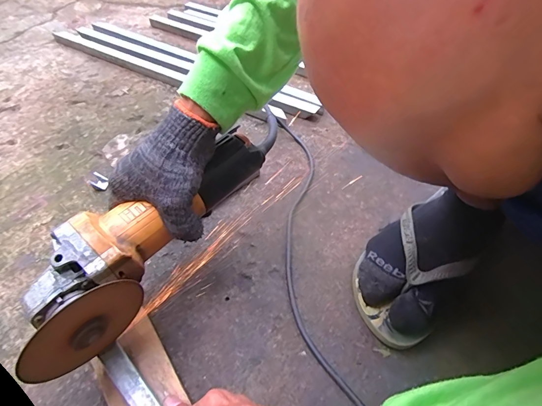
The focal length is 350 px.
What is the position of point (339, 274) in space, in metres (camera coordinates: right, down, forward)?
(0.082, 0.085, 0.424)

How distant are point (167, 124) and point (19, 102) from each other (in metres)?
0.510

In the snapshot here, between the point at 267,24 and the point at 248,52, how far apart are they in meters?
0.029

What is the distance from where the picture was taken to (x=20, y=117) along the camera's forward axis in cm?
61.4

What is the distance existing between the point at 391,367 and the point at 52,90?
72.8 cm

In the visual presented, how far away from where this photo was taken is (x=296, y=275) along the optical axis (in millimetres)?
422

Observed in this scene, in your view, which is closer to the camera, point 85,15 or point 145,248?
point 145,248

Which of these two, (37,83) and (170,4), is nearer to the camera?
(37,83)

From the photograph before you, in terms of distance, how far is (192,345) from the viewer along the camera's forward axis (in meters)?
0.368

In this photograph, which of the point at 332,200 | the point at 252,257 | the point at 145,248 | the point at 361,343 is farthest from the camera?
the point at 332,200

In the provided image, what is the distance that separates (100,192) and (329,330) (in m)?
0.364

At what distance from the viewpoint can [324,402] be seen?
1.097 ft

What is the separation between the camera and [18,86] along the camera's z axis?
682mm

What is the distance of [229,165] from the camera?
37.3cm

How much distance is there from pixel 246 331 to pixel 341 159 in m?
0.301

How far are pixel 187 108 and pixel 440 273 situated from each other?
0.987 ft

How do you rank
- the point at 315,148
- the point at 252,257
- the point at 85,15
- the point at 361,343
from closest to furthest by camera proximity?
the point at 361,343 → the point at 252,257 → the point at 315,148 → the point at 85,15

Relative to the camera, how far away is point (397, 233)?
41.8 centimetres

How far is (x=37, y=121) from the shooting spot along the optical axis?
609 millimetres

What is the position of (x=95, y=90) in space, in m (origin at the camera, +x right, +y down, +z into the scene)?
(-0.336, -0.215, 0.676)

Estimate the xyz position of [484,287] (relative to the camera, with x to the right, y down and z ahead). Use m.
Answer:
(0.233, 0.092, 0.387)

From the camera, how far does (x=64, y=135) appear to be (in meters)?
0.588

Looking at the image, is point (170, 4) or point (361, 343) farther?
point (170, 4)
